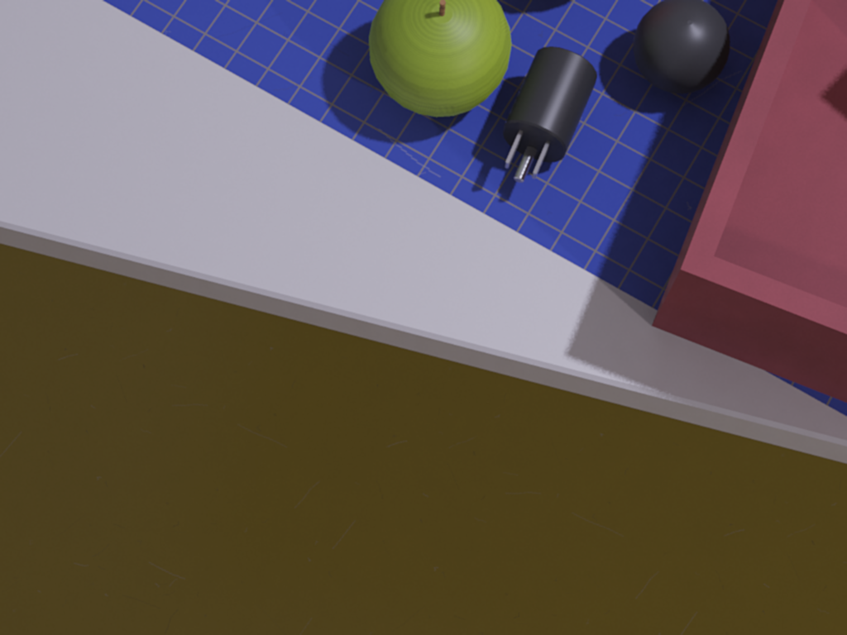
(1) How long is the charger near (548,107), measured along its longest visible side? Tell me briefly.
Solution: 61 millimetres.
(2) Estimate the charger near (548,107)'s real width, not how big it looks in the image. Answer in a sentence.
Solution: I'd estimate 29 millimetres.
